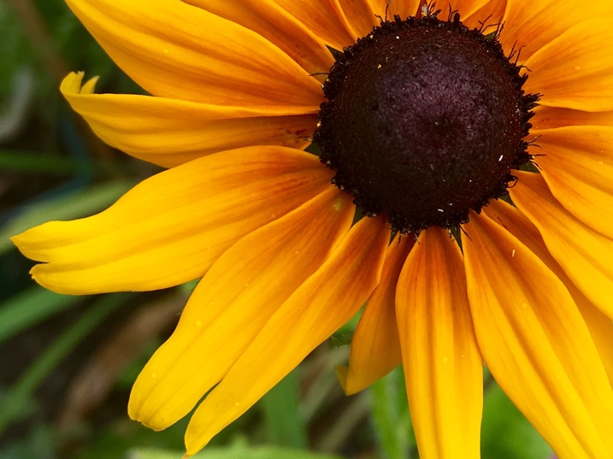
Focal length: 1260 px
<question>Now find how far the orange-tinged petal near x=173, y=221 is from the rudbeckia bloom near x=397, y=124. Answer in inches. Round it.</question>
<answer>1 inch</answer>
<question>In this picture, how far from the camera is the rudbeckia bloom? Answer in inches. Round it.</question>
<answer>5 inches</answer>
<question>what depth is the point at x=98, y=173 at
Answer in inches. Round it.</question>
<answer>10 inches</answer>
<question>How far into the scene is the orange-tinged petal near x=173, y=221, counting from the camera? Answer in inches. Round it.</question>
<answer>5 inches</answer>
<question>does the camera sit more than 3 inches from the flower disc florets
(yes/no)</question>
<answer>yes</answer>
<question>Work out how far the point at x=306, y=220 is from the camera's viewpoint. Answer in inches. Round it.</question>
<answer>5 inches</answer>
